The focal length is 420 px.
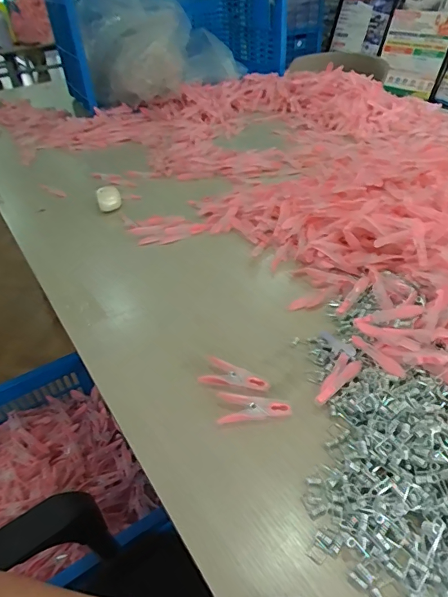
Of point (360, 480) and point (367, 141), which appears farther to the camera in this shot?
point (367, 141)

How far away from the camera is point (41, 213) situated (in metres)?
0.800

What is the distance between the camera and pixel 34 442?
2.804ft

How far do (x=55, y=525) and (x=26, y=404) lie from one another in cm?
53.8

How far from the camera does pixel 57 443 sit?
0.860 metres

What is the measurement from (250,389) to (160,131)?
78.0 cm

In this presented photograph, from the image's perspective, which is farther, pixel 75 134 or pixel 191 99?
pixel 191 99

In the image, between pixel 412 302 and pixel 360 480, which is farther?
pixel 412 302

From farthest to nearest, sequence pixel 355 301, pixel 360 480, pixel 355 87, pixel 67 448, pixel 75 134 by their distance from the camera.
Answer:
pixel 355 87
pixel 75 134
pixel 67 448
pixel 355 301
pixel 360 480

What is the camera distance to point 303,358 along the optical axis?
50.8cm

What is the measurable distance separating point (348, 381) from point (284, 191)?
38.7cm

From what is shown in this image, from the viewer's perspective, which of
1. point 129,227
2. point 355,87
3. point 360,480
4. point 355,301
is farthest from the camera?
point 355,87

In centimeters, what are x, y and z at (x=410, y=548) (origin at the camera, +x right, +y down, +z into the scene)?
(14.9, 20.1, 33.7)

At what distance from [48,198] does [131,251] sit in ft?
0.848

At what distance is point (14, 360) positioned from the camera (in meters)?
1.436

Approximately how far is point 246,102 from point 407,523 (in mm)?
1116

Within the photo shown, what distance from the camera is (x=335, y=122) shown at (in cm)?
103.7

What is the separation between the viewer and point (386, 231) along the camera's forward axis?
57.7 cm

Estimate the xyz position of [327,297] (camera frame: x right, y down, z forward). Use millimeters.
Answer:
(144, -1, 585)

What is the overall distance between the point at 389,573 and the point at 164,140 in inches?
36.51

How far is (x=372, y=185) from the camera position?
66.5cm

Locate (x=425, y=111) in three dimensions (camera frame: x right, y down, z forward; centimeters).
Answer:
(51.9, -48.3, 108.1)

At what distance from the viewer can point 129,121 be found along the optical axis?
104.6 centimetres
